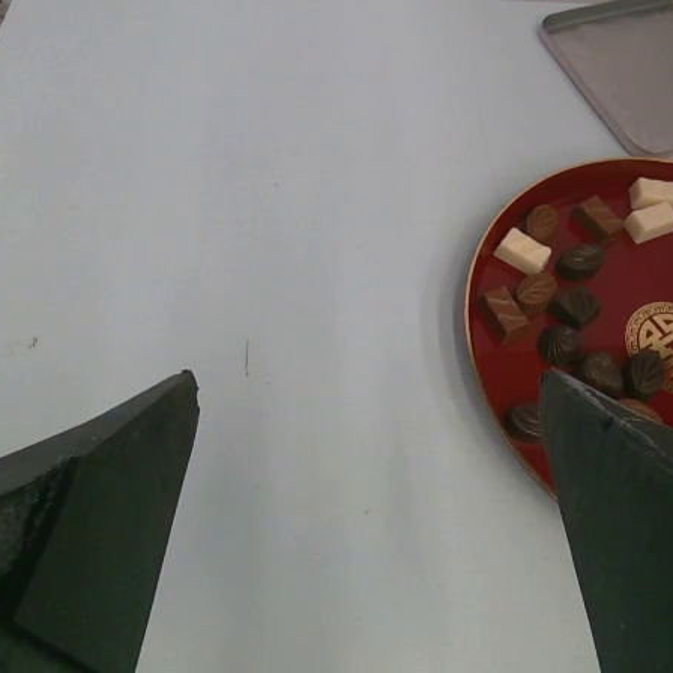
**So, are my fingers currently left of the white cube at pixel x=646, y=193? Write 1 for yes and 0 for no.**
1

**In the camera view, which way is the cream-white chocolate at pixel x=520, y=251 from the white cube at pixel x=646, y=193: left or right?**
Left.

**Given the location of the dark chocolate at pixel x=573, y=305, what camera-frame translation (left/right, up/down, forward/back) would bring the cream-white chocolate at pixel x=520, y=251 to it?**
Right: 1.2 inches, down: 1.5 inches and back: 0.7 inches.

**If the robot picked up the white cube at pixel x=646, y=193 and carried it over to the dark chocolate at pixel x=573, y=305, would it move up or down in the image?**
Down.

